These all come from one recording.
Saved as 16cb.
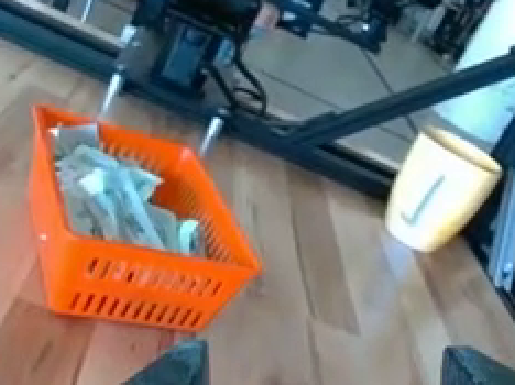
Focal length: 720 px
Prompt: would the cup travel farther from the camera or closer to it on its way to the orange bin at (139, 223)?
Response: Closer.

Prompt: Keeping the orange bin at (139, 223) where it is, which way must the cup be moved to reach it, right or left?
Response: Left.

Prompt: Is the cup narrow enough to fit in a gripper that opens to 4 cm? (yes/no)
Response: No.

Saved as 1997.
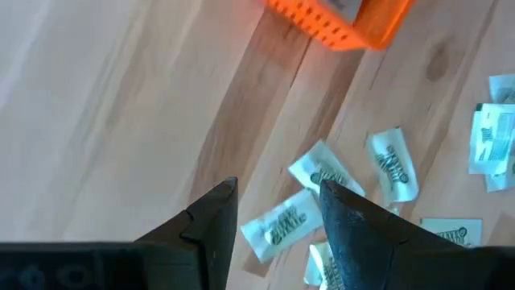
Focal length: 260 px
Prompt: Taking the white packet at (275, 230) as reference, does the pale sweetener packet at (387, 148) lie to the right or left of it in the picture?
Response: Right.

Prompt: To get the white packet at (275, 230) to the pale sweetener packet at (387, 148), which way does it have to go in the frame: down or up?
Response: Up.

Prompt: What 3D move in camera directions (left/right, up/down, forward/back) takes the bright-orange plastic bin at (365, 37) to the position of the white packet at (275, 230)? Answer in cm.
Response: 5.1 cm left, 13.1 cm down, 5.4 cm forward.

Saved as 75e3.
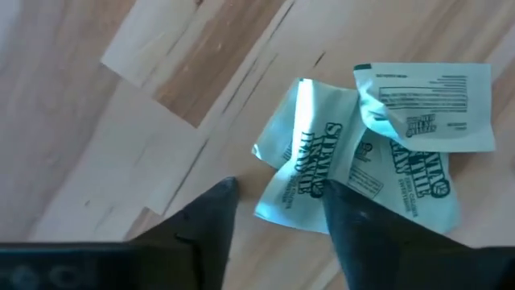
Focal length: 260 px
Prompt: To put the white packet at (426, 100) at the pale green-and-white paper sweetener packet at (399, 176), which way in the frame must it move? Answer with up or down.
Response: Down.

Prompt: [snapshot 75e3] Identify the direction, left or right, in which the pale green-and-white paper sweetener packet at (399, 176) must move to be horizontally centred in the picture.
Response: Left.

